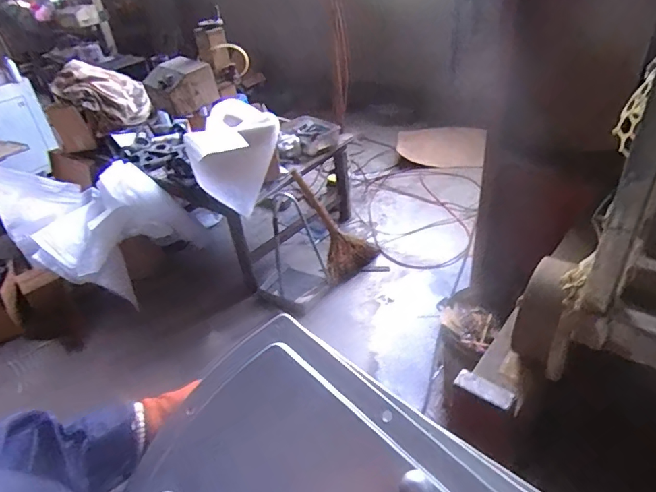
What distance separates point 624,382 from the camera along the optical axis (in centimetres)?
120.0

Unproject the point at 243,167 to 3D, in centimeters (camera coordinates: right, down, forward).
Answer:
(-31.5, -29.4, 169.5)

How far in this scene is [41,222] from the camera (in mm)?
2110

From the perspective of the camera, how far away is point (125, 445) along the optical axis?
450 millimetres

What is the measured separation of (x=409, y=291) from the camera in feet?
6.671

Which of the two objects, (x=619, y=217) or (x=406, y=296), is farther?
(x=406, y=296)

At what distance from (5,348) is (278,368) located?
2169 mm

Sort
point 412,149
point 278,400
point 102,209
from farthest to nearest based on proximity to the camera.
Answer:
point 412,149 > point 102,209 > point 278,400

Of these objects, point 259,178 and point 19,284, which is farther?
point 19,284

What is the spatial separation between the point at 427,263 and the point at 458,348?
864mm

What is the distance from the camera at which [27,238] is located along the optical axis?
83.55 inches

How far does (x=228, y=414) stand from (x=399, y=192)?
2.254m

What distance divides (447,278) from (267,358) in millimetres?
1677

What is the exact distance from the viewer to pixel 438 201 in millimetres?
2486

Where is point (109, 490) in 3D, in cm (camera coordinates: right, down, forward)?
(-21.0, 23.5, 43.1)

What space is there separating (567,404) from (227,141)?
1403mm

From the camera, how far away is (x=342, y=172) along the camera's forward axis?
2.372 metres

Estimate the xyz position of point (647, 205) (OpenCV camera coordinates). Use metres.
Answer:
(0.308, -0.039, 0.455)

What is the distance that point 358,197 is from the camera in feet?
8.548

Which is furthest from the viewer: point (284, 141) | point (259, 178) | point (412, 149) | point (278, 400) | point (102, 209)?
point (412, 149)

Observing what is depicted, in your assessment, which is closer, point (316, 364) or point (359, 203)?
point (316, 364)

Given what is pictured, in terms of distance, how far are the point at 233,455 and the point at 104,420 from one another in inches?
5.46

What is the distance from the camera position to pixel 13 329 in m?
2.228
